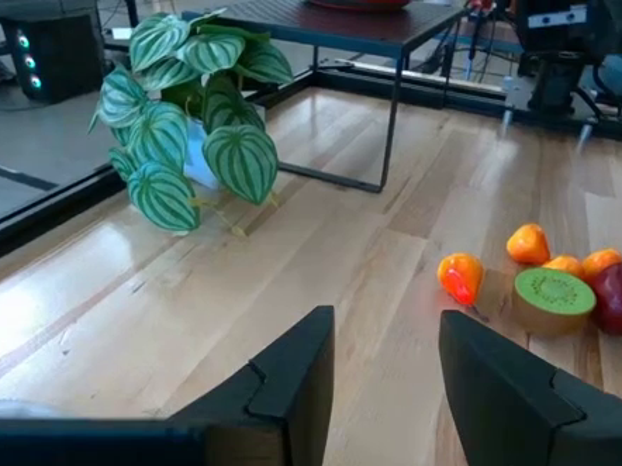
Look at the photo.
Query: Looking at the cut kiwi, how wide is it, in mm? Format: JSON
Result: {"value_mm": 49}
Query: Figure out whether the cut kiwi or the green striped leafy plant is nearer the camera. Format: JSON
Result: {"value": "cut kiwi"}
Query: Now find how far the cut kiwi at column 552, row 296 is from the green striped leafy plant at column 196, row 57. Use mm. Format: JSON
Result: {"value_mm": 314}
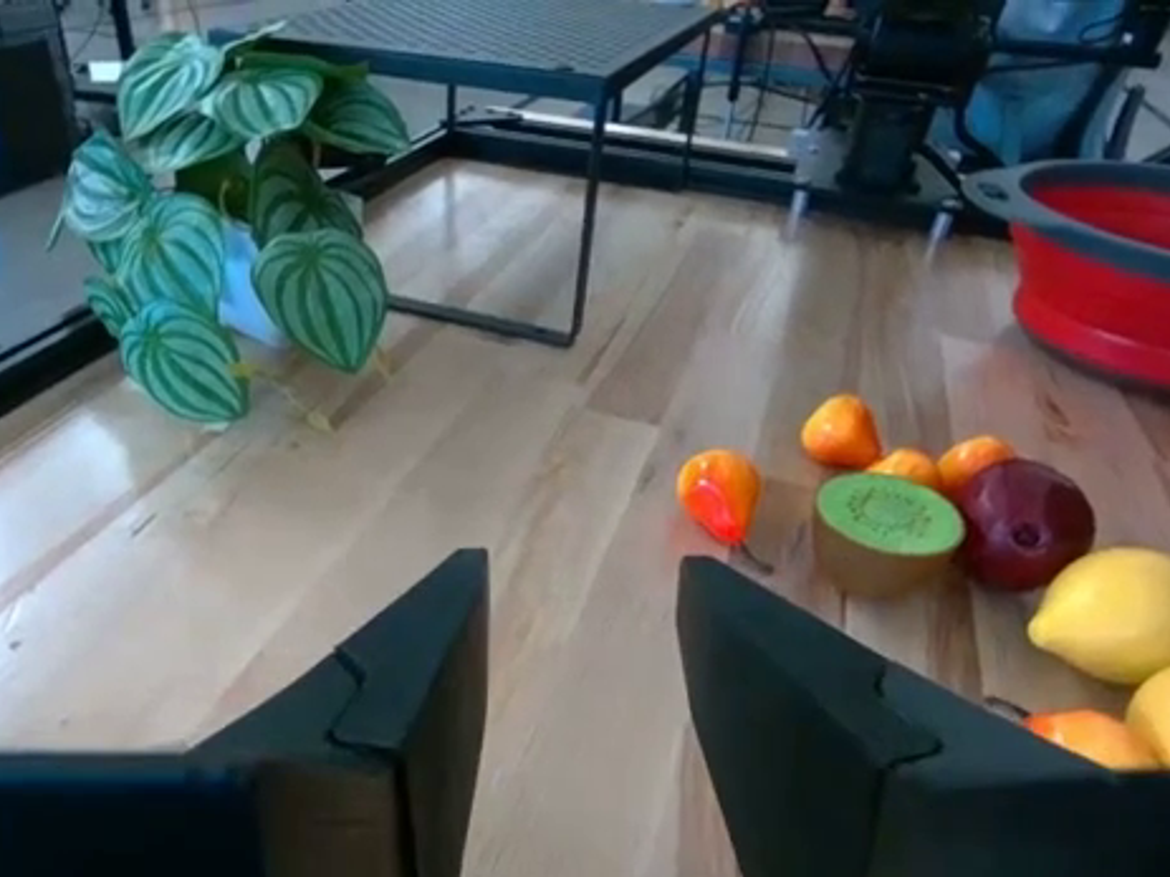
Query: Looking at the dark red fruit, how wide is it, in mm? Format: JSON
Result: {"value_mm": 49}
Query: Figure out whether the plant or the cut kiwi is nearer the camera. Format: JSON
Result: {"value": "cut kiwi"}
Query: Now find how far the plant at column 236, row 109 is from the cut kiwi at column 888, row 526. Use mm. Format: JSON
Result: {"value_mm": 316}
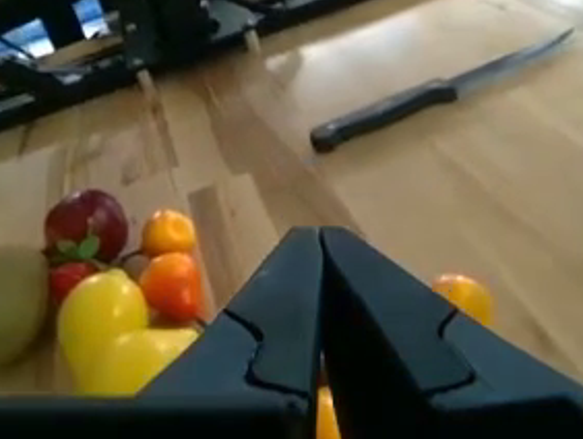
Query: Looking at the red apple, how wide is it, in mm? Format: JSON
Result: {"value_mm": 46}
